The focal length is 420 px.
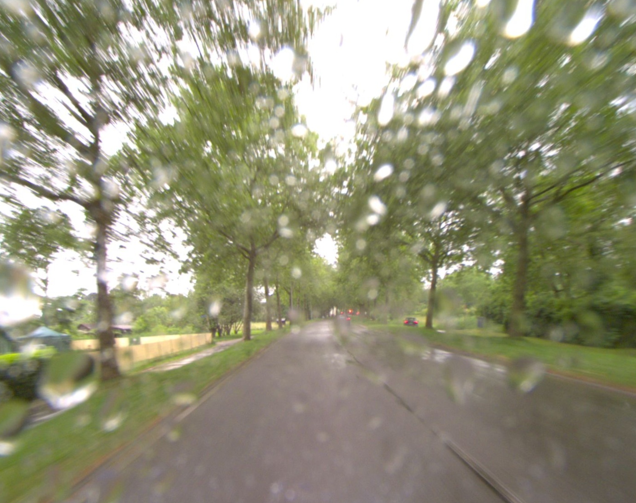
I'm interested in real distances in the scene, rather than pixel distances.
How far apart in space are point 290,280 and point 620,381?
186 feet

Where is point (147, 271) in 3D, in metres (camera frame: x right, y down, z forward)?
(-5.83, 0.70, 13.99)

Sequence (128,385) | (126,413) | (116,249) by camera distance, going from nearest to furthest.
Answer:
1. (126,413)
2. (128,385)
3. (116,249)

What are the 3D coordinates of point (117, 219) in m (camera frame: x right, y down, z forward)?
(-6.81, -1.02, 14.19)

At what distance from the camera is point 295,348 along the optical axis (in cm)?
1931

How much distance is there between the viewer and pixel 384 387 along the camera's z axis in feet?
28.6

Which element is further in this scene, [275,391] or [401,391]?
[275,391]

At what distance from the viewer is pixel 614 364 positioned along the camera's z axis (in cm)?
953

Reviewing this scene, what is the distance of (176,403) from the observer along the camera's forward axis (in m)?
7.46

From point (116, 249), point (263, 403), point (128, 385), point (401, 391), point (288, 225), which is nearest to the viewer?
point (263, 403)

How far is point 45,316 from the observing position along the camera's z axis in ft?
121

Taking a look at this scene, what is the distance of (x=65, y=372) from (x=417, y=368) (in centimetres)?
1460

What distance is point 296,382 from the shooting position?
966 cm

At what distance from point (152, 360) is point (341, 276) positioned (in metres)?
44.1

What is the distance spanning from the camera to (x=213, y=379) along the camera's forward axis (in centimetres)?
1026

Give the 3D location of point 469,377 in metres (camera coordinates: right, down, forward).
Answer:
(3.58, 2.98, 9.66)

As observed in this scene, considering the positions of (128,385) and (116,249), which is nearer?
(128,385)

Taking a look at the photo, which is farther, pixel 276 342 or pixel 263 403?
pixel 276 342

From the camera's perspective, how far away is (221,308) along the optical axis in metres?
54.2

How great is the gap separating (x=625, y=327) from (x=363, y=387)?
961 inches

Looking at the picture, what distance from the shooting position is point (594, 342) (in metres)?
26.8

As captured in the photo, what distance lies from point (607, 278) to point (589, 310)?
13.5ft

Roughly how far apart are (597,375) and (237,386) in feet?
25.3
